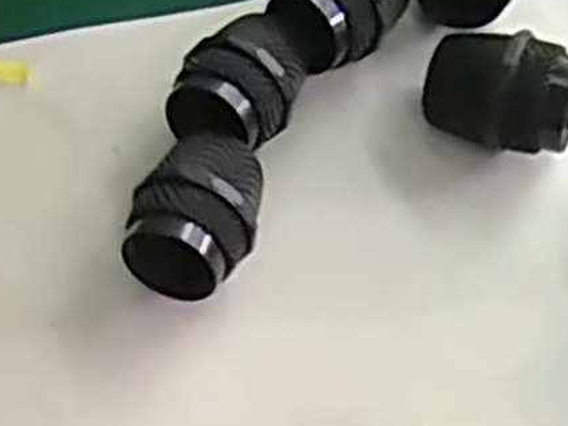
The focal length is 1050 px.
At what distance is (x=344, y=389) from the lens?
40.1cm

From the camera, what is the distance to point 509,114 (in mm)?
426

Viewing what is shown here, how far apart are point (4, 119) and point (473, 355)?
0.723 feet

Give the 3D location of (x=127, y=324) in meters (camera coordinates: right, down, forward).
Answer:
(-0.061, 0.044, 0.407)

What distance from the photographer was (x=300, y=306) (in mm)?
414

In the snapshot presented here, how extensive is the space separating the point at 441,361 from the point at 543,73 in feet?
0.386

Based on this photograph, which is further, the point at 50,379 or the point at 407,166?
the point at 407,166

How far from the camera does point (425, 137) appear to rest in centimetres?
45.7

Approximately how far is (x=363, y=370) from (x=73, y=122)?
16.3 centimetres

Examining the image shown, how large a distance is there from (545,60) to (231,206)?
0.136 meters

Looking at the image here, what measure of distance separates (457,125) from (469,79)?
2.2cm

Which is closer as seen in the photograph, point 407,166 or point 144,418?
point 144,418

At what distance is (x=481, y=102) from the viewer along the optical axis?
0.428m

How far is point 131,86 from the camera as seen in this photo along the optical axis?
45.7cm

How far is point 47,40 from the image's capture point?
46.7 centimetres

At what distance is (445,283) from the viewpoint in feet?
1.406

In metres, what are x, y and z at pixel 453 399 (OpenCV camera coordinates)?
(0.064, 0.071, 0.405)

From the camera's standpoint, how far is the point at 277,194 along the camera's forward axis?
0.431 m

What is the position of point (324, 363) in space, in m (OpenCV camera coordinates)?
(0.015, 0.057, 0.404)

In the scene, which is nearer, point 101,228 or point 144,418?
point 144,418

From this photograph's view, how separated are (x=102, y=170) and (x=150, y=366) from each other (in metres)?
0.090
